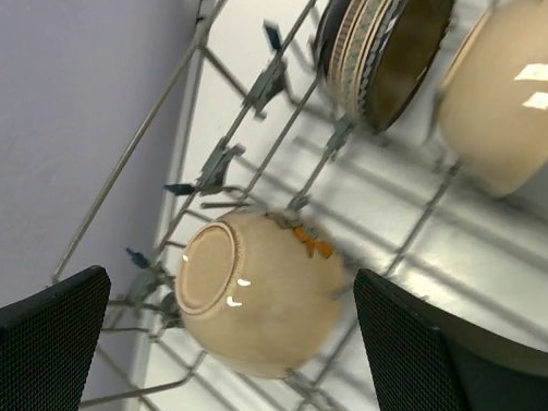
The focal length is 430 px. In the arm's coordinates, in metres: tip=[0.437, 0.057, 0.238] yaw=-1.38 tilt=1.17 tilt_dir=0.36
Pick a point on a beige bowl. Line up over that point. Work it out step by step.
Beige bowl: at (265, 294)
Spot straight below the gripper: (302, 300)
Offset right in the picture ≈ -0.019 m
Offset up in the picture ≈ 0.003 m
Picture right, in the arm's axes = (cos(yaw), sin(yaw)) = (cos(-1.38), sin(-1.38)) = (0.190, -0.982)
Picture up, in the arm's axes = (-sin(yaw), cos(yaw)) = (0.982, 0.190)
Move = offset right * picture right + offset up * picture up = -0.019 * (0.190, -0.982) + 0.003 * (0.982, 0.190) = (-0.001, 0.019) m
Goal = tip + move = (0.437, 0.057) + (-0.001, 0.019) = (0.436, 0.076) m
Distance to move = sqrt((-0.001)^2 + 0.019^2) = 0.019 m
Already lined up (within 0.02 m)? 0.019 < 0.02, so yes
